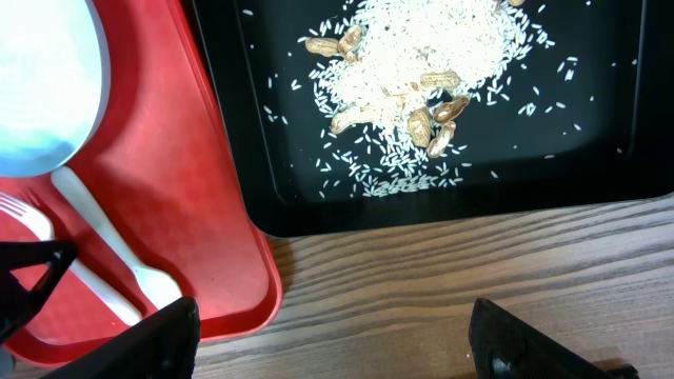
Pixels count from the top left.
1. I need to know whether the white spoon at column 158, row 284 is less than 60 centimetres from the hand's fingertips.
Yes.
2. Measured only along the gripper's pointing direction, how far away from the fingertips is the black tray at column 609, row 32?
Along the gripper's pointing direction, the black tray lies ahead of the fingertips by 15.6 centimetres.
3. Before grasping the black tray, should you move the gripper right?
Yes.
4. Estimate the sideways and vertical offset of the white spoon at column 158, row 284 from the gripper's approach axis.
The in-plane displacement from the gripper axis to the white spoon at column 158, row 284 amounts to 15.1 centimetres to the left and 12.4 centimetres down.
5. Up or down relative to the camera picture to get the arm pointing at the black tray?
Going by the hand-eye camera, the hand must shift toward the black tray up.
